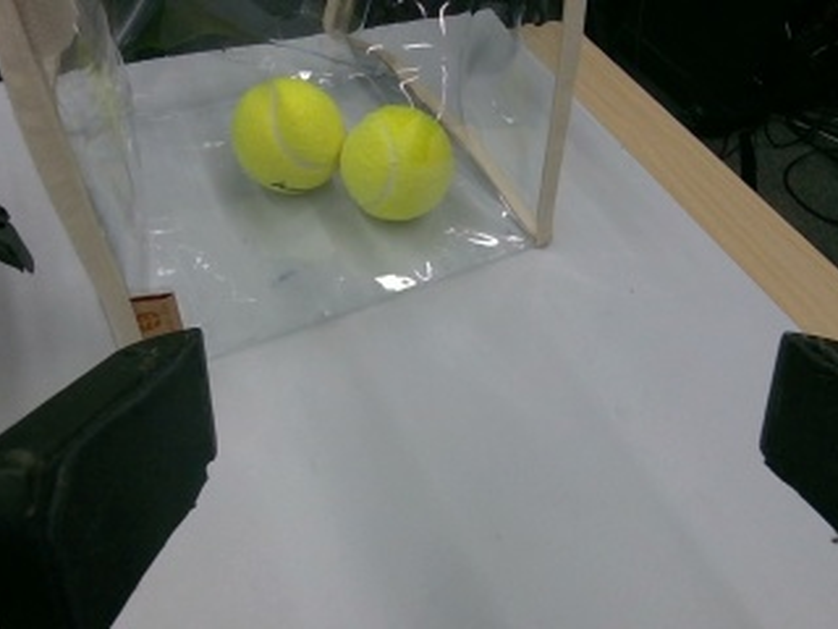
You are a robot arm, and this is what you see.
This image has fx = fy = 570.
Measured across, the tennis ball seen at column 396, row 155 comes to 6.2 cm.
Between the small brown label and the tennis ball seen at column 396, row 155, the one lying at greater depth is the tennis ball.
